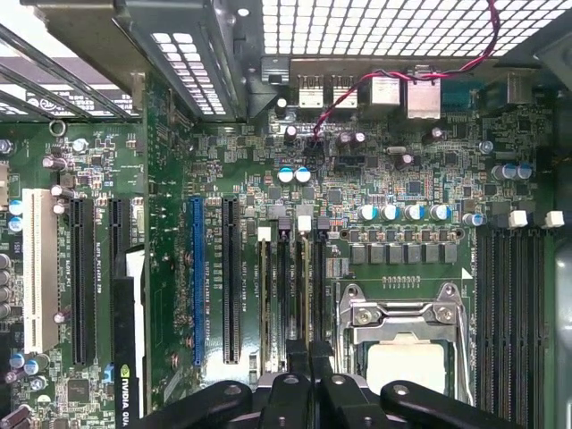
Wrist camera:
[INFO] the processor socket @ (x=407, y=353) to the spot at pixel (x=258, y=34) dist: 7 in.
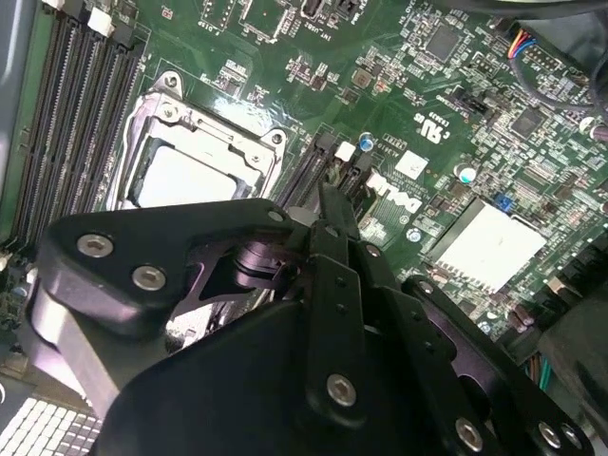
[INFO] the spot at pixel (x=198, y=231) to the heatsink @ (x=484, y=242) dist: 7 in.
